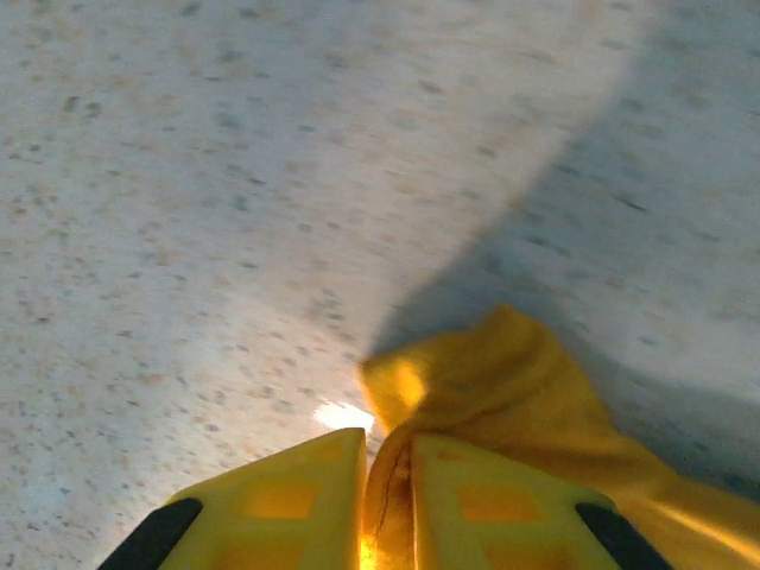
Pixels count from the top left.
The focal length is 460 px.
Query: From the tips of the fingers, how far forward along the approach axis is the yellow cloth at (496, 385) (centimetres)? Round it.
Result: 1 cm
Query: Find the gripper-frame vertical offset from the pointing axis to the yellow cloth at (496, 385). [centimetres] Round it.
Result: Up: 1 cm
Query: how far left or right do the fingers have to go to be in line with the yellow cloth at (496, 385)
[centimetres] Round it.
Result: Right: 2 cm
